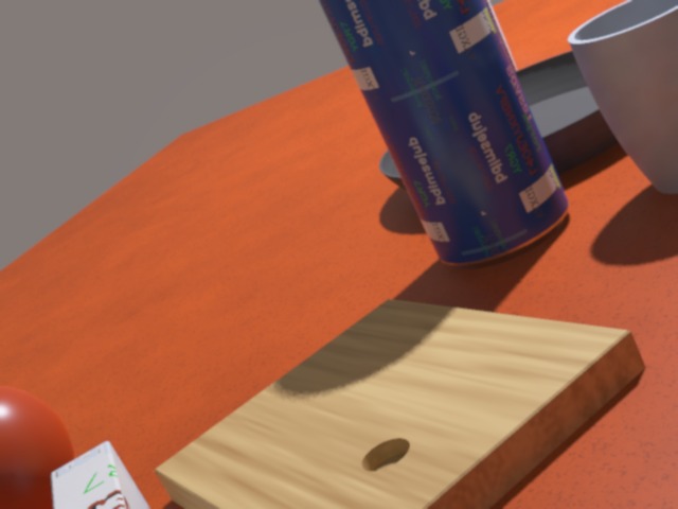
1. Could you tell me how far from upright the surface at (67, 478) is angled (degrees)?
around 90°
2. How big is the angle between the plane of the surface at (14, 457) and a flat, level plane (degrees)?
around 77°
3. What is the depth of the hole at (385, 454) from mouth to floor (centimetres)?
around 0.5 centimetres
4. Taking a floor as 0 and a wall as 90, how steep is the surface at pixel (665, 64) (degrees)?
around 87°
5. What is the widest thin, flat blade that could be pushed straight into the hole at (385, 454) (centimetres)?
around 1.3 centimetres
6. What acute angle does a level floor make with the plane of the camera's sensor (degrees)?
around 73°
